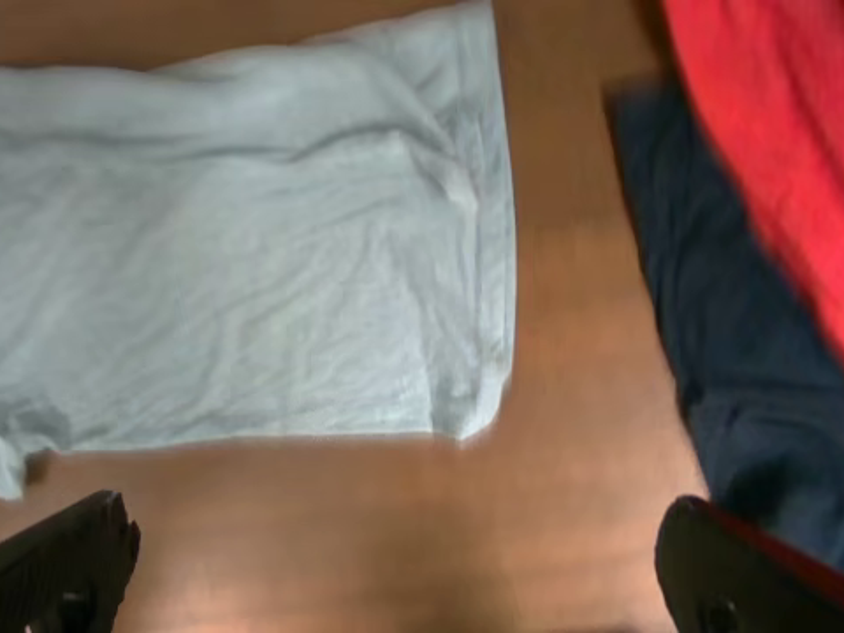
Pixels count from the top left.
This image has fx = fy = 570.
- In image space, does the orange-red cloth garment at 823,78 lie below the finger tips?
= no
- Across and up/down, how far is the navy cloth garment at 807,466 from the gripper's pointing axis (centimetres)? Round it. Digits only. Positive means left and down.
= -27, 17
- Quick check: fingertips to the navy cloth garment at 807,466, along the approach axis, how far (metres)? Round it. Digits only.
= 0.22
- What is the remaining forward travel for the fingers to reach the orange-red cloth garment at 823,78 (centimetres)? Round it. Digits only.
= 31
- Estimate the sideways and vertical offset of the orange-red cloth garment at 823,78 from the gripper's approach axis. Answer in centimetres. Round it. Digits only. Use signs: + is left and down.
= -26, -6
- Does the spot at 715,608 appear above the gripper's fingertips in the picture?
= no
